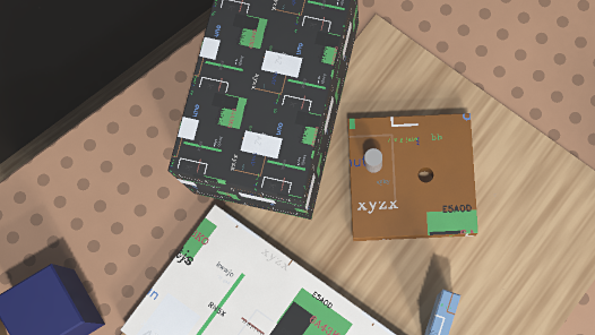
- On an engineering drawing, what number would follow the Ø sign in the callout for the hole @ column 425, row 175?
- roughly 1.1 cm
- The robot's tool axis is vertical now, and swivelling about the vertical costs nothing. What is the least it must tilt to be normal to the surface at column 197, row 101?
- roughly 0 degrees
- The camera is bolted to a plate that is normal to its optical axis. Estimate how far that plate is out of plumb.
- roughly 76 degrees
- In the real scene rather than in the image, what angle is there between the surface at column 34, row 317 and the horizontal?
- roughly 0 degrees
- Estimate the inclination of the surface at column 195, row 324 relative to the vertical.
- roughly 90 degrees
